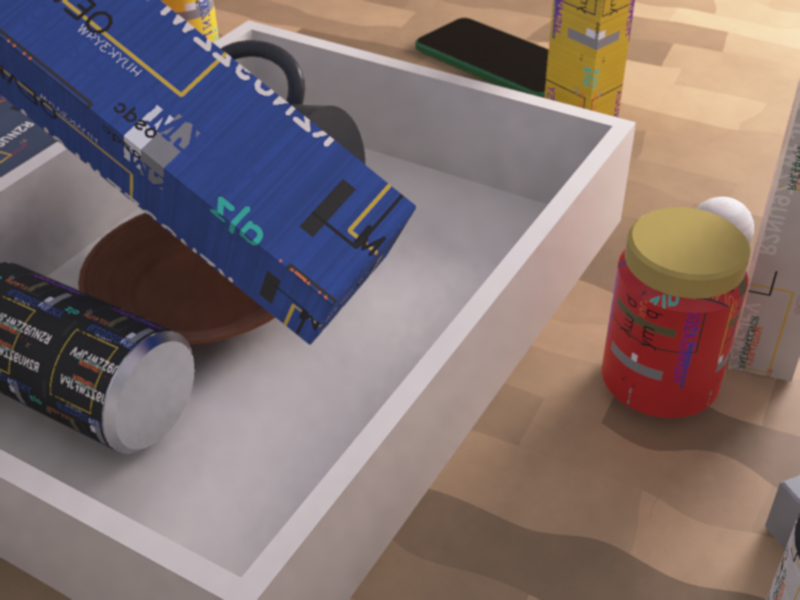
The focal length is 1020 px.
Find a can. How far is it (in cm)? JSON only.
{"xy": [90, 362], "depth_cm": 49.3}
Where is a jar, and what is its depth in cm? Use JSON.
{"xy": [675, 311], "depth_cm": 49.4}
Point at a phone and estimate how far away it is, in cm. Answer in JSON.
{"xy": [489, 55], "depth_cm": 85.1}
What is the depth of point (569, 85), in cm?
73.9
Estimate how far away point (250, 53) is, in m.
0.599
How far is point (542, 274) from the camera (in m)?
0.566
